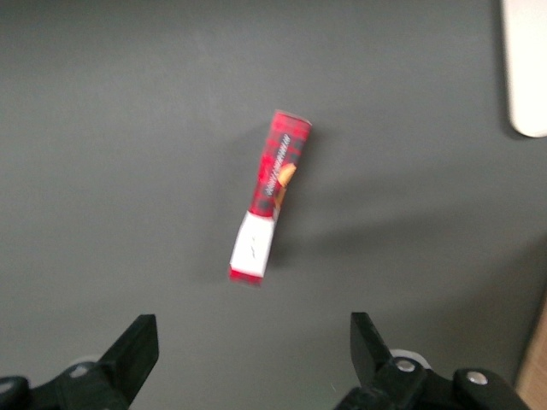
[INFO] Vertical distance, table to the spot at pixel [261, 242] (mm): 99
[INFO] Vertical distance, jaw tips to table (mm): 328
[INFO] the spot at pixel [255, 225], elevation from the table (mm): 100
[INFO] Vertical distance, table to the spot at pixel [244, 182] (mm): 0
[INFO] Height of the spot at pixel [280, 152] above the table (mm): 104
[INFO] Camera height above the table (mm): 475
